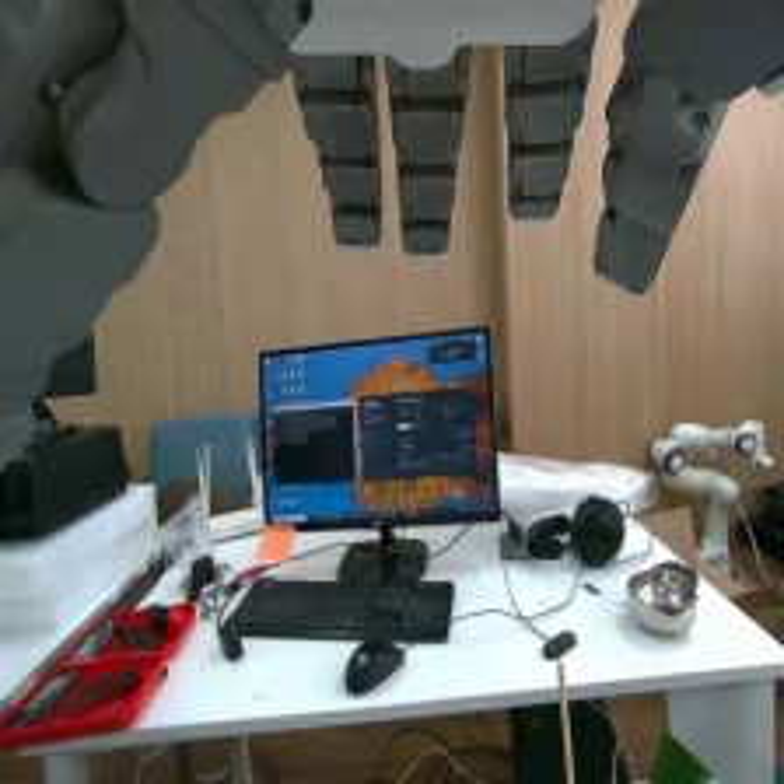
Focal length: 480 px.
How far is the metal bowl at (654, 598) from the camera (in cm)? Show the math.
True span ≈ 10.9 cm
Endpoints: (628, 598), (694, 598)
Span in pixels = 694 - 628 = 66 px
Depth = focal length * true span / span in pixels = 480 * 10.9 / 66 = 79.3 cm
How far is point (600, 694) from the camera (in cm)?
72.4
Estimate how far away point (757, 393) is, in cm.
275.2
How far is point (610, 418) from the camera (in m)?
2.627
